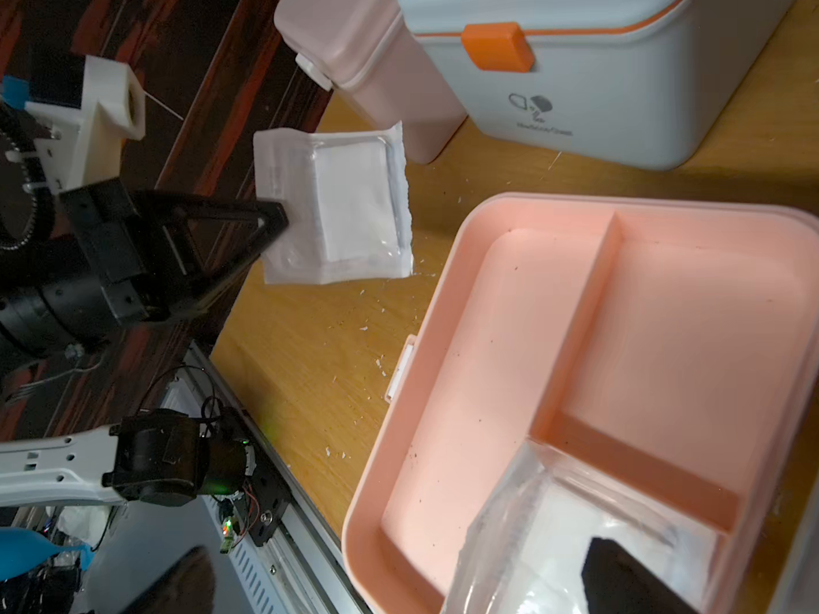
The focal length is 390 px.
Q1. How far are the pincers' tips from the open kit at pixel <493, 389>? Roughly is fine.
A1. Roughly 5 inches.

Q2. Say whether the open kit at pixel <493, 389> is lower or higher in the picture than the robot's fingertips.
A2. Higher.

